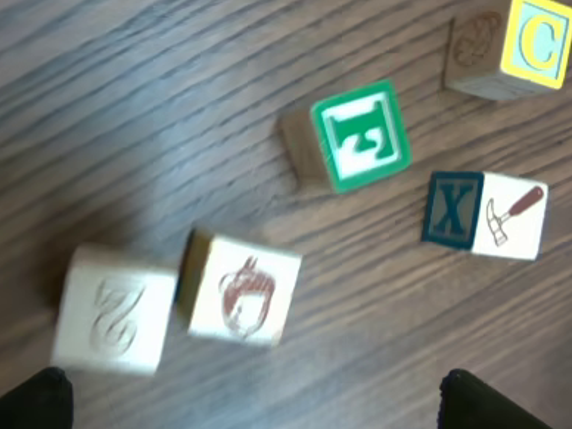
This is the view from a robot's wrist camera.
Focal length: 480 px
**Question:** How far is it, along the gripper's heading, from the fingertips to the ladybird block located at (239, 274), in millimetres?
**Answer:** 54 mm from the fingertips.

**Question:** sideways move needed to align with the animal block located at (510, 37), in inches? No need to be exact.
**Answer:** Approximately 4 in right.

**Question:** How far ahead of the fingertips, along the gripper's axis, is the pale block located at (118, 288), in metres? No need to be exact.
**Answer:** Looks like 0.04 m.

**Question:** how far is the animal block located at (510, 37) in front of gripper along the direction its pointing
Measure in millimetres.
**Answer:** 107 mm along the approach axis.

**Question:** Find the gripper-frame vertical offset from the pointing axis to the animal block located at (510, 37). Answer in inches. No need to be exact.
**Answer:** Move 2 in up.

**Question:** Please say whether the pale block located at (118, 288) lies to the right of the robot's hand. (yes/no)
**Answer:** No

